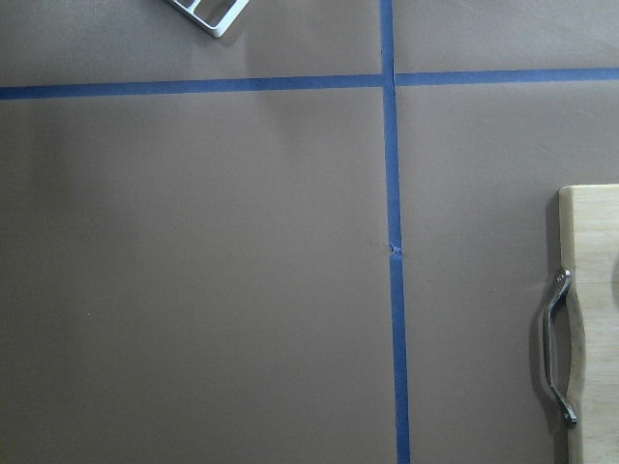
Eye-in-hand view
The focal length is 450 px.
Query: How far away from the viewer does the point at 406,296 sit?
A: 186 millimetres
B: 1203 millimetres
C: 346 millimetres
D: 645 millimetres
Result: C
Query: Tell me if the point at 235,197 is nearer to the camera than 200 millimetres.
A: Yes
B: No
Result: B
Query: Find the depth of the point at 186,65.
A: 352 millimetres
B: 221 millimetres
C: 138 millimetres
D: 562 millimetres
Result: A
Query: What's the camera depth reading for the point at 543,382?
A: 606 millimetres
B: 1069 millimetres
C: 195 millimetres
D: 343 millimetres
Result: D
Query: Looking at this photo, what's the depth of the point at 151,94?
A: 763 millimetres
B: 162 millimetres
C: 1659 millimetres
D: 351 millimetres
Result: D
Query: What is the depth value of the point at 412,15?
A: 235 millimetres
B: 156 millimetres
C: 354 millimetres
D: 104 millimetres
Result: C
Query: Not the pixel distance, the real one: how far is the point at 186,65 from the point at 235,197?
A: 206 millimetres
B: 111 millimetres
Result: B
